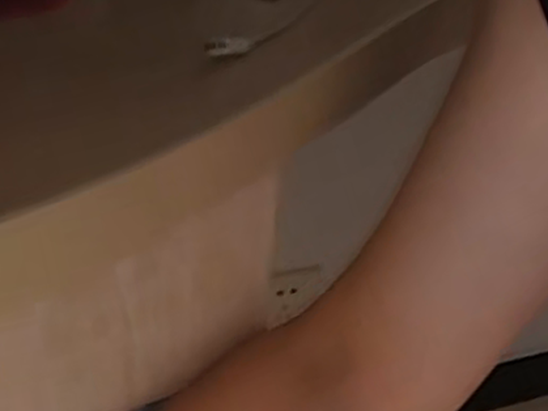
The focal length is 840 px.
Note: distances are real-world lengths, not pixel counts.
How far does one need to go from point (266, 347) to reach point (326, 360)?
38mm

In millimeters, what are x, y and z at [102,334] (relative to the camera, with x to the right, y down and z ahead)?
(-72, 54, 351)

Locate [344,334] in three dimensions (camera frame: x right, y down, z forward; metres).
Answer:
(0.030, 0.055, 0.359)

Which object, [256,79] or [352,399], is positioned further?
[352,399]

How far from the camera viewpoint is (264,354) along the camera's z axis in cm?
38.6

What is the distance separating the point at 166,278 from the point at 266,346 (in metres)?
0.071

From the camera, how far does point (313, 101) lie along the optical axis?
34.4 centimetres

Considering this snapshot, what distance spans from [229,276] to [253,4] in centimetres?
13.0

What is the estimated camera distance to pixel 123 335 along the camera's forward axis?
35.7cm

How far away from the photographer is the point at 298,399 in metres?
0.367

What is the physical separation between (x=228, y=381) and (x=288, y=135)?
4.56 inches

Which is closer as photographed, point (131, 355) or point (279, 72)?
point (279, 72)

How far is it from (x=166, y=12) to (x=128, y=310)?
0.139m

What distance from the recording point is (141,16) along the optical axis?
1.249 ft

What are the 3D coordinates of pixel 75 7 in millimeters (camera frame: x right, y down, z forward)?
(-90, -90, 377)

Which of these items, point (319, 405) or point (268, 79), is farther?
point (319, 405)

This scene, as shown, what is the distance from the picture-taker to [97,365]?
36.0cm

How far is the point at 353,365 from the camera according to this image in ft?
1.185

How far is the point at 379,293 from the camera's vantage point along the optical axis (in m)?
0.343

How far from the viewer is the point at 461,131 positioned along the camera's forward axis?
0.306m

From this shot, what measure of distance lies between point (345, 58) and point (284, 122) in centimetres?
4.3
